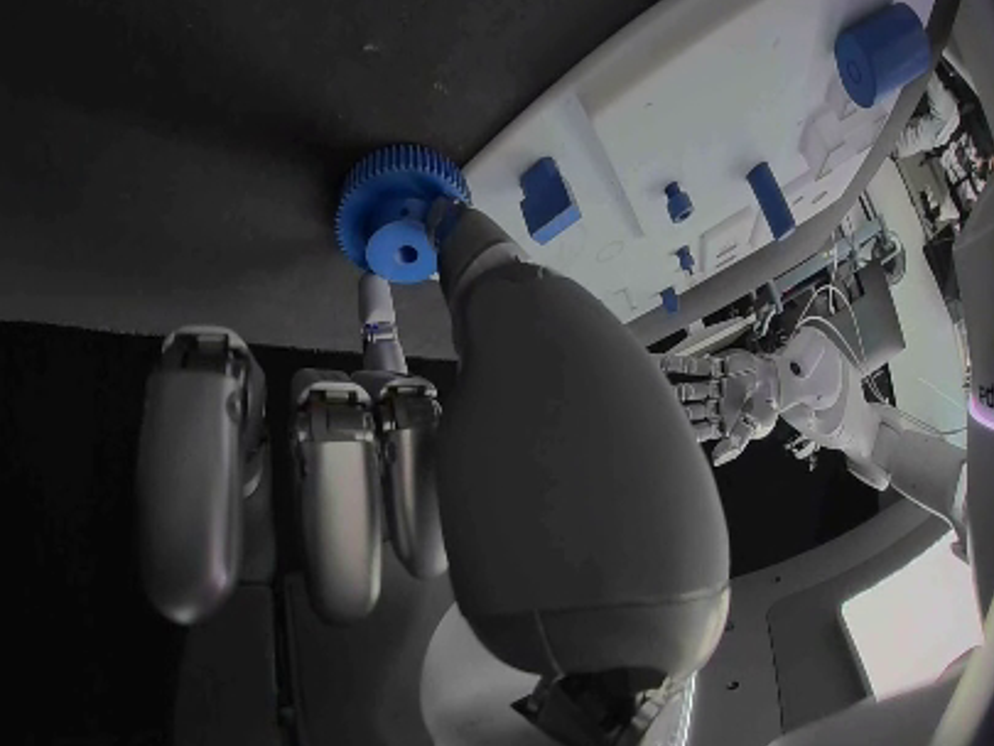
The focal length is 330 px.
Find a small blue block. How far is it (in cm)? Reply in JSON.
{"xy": [548, 204], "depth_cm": 12.6}
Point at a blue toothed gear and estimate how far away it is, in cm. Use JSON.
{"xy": [386, 202], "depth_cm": 12.6}
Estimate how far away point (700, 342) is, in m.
1.480
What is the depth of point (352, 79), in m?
0.090
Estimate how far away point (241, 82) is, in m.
0.077
